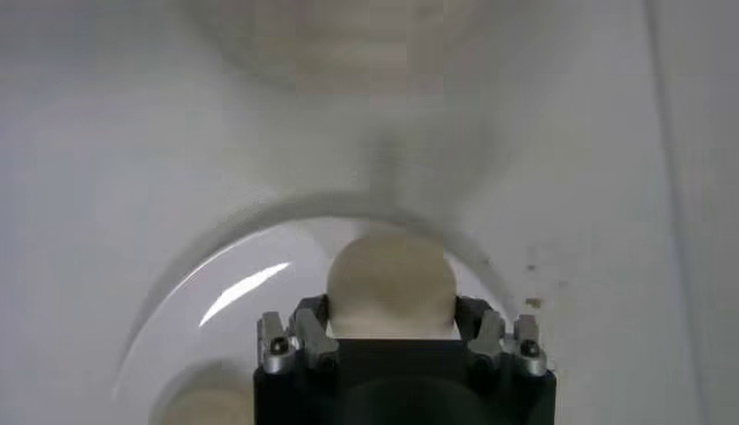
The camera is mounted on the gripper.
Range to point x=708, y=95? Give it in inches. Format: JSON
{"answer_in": 14.8}
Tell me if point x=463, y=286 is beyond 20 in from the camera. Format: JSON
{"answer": false}
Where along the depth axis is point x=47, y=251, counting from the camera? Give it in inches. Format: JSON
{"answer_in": 11.7}
